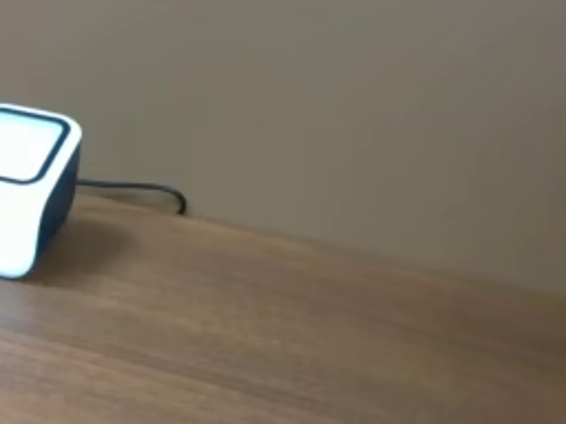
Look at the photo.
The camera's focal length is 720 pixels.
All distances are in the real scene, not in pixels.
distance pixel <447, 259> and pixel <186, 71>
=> 276 mm
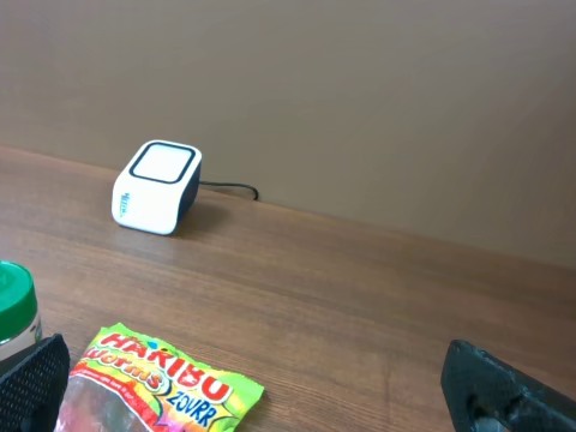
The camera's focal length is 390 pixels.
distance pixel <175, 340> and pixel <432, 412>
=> 223 mm
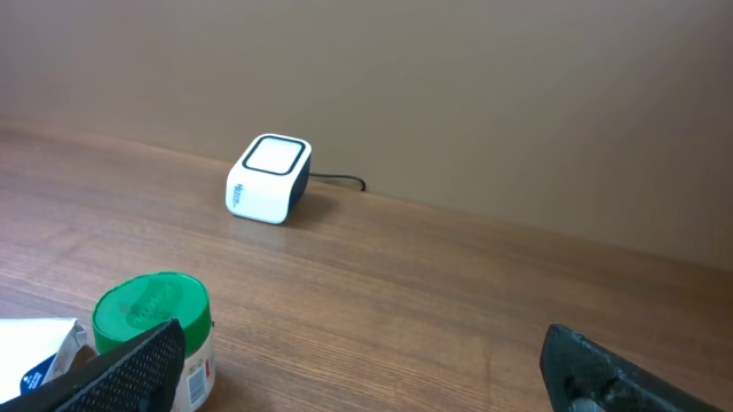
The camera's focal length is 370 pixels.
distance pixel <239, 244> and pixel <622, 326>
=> 453 mm
